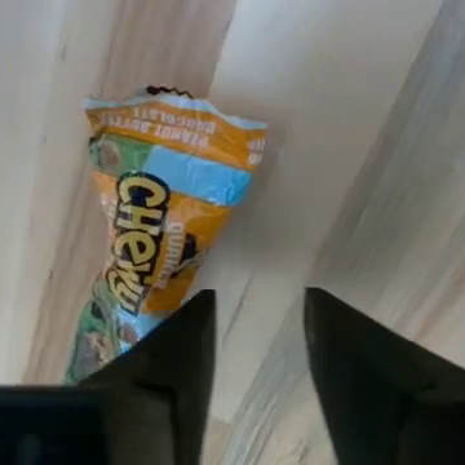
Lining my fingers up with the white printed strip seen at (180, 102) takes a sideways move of 0.019 meters to the left.
